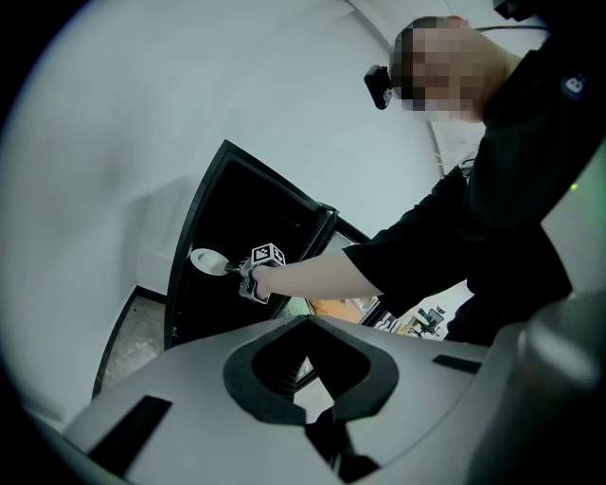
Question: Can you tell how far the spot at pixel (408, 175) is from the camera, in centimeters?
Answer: 121.4 centimeters

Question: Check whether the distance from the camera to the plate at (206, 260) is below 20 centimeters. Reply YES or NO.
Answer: NO

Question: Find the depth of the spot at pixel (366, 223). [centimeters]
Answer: 121.7 centimeters

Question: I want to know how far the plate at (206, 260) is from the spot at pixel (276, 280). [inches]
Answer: 11.6 inches

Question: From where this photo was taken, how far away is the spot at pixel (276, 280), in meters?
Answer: 0.337 meters

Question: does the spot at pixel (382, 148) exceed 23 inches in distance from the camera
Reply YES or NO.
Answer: YES

